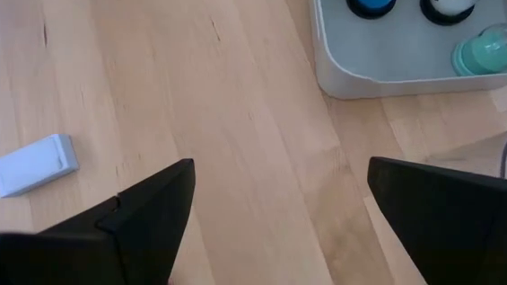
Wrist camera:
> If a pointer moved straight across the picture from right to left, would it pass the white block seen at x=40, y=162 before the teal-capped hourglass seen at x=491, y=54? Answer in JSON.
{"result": "no"}
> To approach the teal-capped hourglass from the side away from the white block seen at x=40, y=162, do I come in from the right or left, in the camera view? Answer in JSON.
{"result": "right"}
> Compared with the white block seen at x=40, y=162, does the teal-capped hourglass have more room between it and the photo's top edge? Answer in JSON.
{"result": "no"}
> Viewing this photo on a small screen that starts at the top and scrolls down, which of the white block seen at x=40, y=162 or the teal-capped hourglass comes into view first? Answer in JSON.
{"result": "the teal-capped hourglass"}
